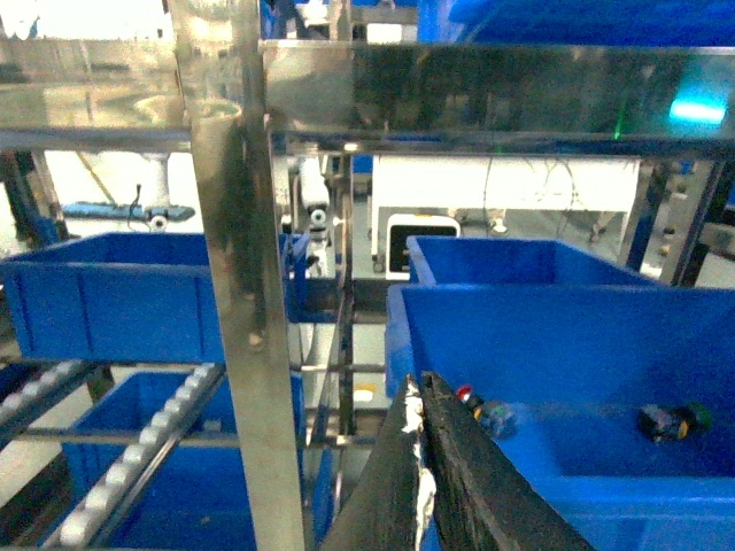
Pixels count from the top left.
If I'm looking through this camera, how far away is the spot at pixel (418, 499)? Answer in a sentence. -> I'd estimate 67 mm.
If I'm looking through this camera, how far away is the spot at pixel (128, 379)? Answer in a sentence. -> I'd estimate 1170 mm.
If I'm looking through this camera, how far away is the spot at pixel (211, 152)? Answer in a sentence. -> I'd estimate 209 mm.
